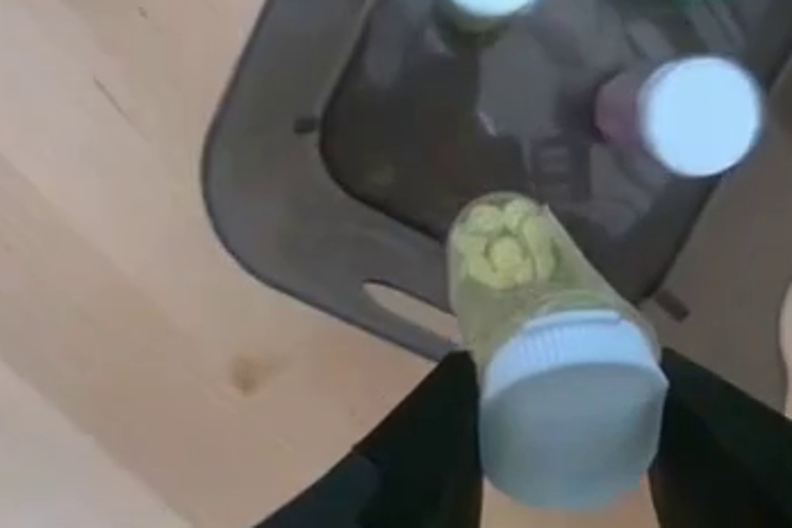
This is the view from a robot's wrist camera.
To grasp the bottle located at (563, 344), what opening width is needed (meters)?
0.023
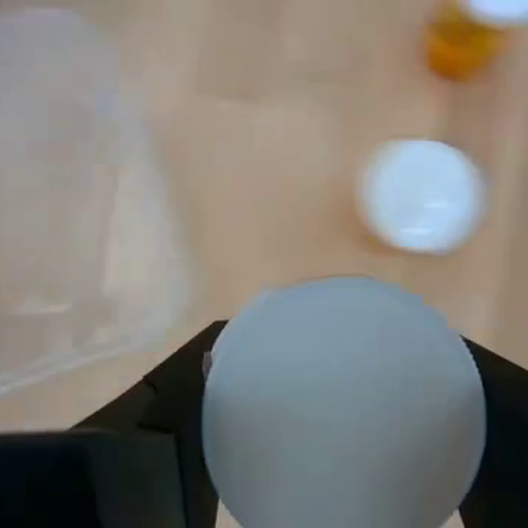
To grasp the white cap located at (421, 198), what opening width is needed (meters)?
0.048
